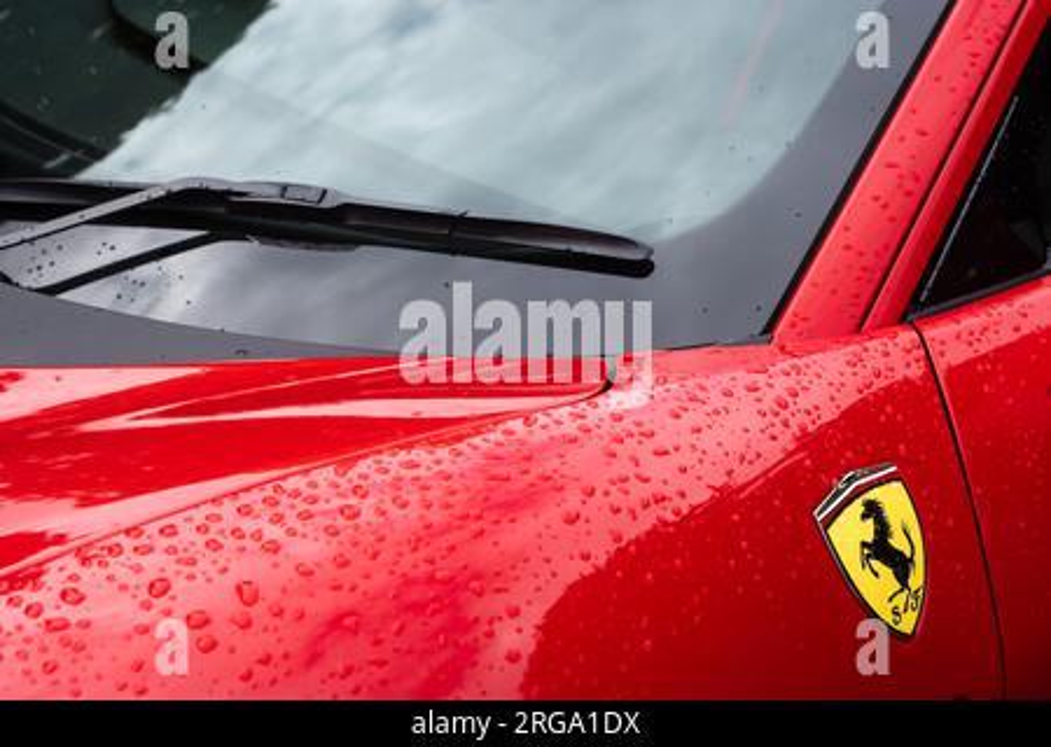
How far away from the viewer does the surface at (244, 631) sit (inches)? about 53.3 inches
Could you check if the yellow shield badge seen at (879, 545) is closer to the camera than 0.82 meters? nope
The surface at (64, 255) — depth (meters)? about 1.829 meters
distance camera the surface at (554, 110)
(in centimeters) about 185.5 centimeters
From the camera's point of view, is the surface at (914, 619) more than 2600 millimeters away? nope
